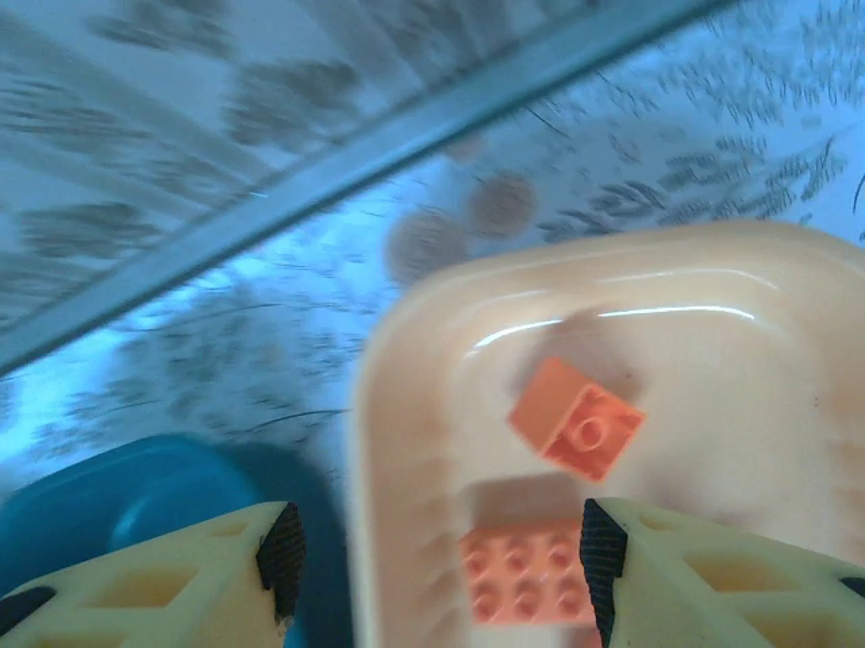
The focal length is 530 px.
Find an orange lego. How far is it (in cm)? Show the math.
Location: (575, 424)
Opposite edges: (525, 390), (620, 453)
Size in pixels = √((620 − 525)² + (453 − 390)²) = 114 px
Real size ≈ 4.1 cm
Depth = focal length × real size ÷ size in pixels = 530 × 4.1 ÷ 114 = 19.1 cm
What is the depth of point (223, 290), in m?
0.281
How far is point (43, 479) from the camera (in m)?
0.225
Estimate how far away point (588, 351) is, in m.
0.208
